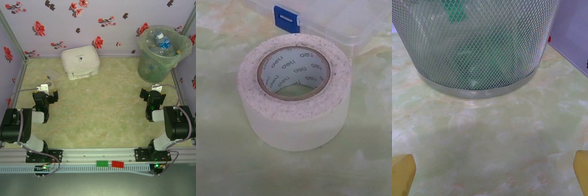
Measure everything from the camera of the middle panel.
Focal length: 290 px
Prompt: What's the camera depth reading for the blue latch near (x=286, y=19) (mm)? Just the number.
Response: 232

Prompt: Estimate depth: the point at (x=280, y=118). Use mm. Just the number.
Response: 150

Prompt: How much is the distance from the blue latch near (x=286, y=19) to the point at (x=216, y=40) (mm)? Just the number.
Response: 63

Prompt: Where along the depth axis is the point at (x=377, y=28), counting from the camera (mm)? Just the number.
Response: 219

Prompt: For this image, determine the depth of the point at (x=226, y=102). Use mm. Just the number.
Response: 203

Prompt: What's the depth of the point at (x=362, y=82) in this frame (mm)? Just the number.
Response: 205

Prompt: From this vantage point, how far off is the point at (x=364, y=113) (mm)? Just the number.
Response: 190

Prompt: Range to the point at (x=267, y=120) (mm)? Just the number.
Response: 155

